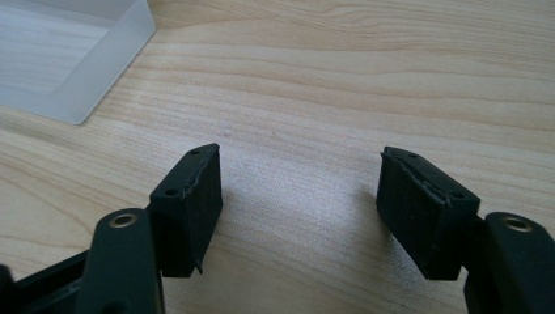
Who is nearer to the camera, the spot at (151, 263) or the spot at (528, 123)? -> the spot at (151, 263)
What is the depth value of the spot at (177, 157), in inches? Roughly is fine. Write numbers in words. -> five inches
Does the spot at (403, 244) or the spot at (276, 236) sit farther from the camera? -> the spot at (276, 236)
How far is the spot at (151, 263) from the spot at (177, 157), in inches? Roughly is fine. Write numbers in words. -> three inches
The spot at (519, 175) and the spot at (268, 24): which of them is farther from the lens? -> the spot at (268, 24)
